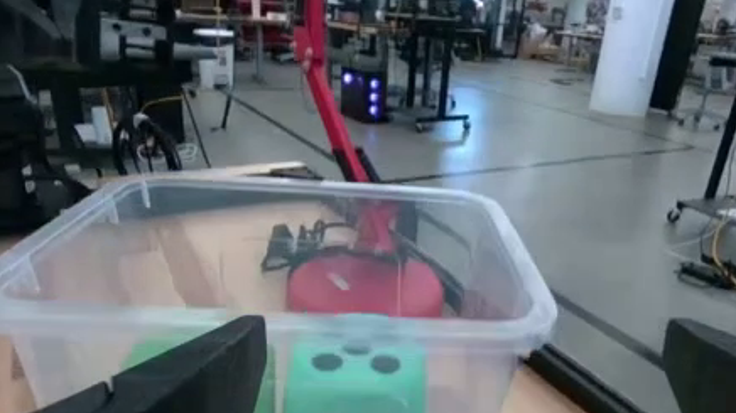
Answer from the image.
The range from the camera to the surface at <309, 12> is 570 mm.
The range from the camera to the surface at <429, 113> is 5178 mm.
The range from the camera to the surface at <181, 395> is 77 mm.
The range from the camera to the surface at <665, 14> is 5281 mm.
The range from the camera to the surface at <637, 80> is 5507 mm.
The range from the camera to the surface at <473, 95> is 6102 mm.
